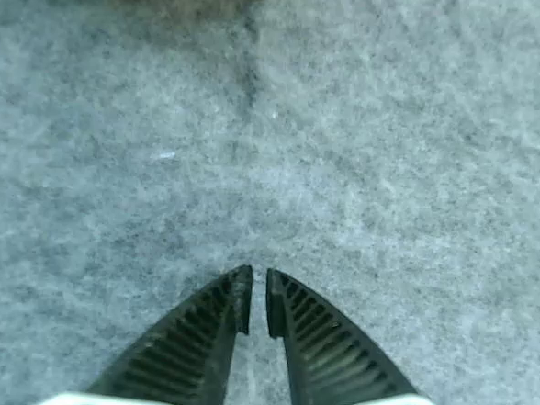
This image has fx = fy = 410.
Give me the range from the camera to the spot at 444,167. Roughly 14.1 cm from the viewpoint.
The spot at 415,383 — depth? The camera is 13.3 cm from the spot at 415,383.
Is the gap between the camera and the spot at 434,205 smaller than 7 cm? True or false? false
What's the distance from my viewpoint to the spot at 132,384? Roughly 8.2 cm.
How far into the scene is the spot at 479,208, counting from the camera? 14.0 cm, roughly.
